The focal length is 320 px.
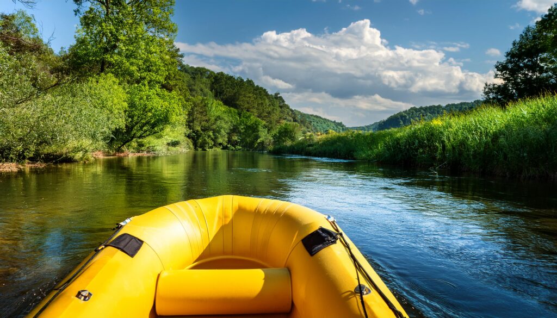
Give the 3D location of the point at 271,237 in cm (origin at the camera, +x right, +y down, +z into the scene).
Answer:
(-6, 69, 280)

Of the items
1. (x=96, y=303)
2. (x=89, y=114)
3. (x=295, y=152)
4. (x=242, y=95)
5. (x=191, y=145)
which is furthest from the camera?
(x=242, y=95)

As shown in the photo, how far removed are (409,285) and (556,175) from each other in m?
8.46

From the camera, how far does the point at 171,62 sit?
33.0 metres

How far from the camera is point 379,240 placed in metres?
4.37

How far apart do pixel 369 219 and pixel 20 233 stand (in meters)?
5.23

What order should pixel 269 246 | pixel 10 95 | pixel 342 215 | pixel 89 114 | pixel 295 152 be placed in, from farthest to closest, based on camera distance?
1. pixel 295 152
2. pixel 89 114
3. pixel 10 95
4. pixel 342 215
5. pixel 269 246

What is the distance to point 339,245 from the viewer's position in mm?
2291

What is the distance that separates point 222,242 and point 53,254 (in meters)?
2.24

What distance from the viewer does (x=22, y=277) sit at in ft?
10.00

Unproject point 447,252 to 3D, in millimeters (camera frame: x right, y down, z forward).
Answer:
(2069, 1146, 3928)

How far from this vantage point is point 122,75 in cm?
2306

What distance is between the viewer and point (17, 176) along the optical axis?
32.9ft

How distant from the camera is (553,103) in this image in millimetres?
9078

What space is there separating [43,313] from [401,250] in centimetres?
362

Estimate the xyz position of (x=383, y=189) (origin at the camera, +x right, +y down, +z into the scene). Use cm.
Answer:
(281, 81, 855)

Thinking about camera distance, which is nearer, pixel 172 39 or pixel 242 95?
pixel 172 39

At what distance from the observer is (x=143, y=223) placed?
2.55 meters

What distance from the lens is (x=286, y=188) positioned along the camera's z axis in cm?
900

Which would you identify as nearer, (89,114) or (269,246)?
(269,246)

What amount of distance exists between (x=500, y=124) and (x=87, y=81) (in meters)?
21.7

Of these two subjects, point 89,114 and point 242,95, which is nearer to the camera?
point 89,114

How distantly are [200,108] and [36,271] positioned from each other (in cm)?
4999
